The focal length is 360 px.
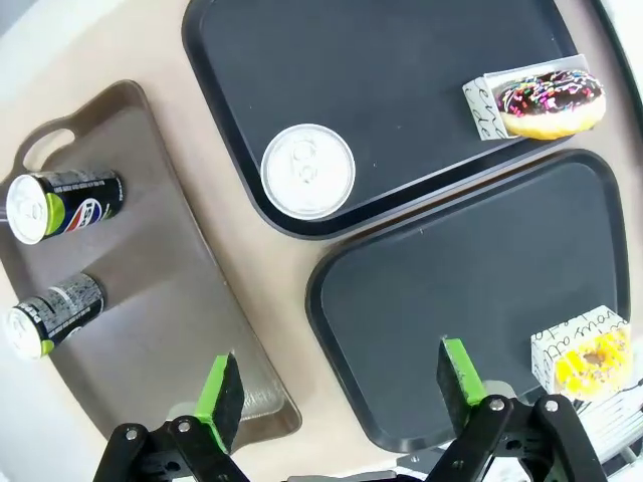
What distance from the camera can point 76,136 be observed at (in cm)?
30.4

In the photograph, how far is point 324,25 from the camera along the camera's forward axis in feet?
0.912

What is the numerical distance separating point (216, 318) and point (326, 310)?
11.0 centimetres

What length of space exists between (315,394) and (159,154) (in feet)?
0.966

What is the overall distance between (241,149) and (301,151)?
0.132 meters

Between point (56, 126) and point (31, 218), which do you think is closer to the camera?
point (31, 218)

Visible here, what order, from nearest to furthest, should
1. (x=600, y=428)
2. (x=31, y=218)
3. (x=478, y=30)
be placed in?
(x=31, y=218)
(x=478, y=30)
(x=600, y=428)

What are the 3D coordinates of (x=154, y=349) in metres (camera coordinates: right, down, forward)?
(-0.186, 0.115, 0.365)

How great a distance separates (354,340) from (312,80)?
24.7 centimetres

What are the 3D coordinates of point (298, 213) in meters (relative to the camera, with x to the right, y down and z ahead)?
(-0.013, -0.018, 0.203)

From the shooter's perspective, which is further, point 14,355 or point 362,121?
point 14,355

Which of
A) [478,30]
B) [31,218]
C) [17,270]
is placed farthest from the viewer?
[17,270]

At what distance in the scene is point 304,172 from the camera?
19.8cm

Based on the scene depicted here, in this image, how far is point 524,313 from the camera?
1.107 feet

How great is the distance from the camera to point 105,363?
37.6 cm

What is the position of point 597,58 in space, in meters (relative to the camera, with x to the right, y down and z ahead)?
(0.286, -0.194, 0.261)

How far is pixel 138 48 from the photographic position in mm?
288

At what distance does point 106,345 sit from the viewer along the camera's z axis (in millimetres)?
368

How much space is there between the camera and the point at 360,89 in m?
0.292

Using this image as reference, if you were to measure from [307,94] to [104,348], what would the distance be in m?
0.361

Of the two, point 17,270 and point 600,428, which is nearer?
point 17,270

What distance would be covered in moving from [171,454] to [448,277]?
28.9cm

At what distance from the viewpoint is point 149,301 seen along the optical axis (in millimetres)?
349
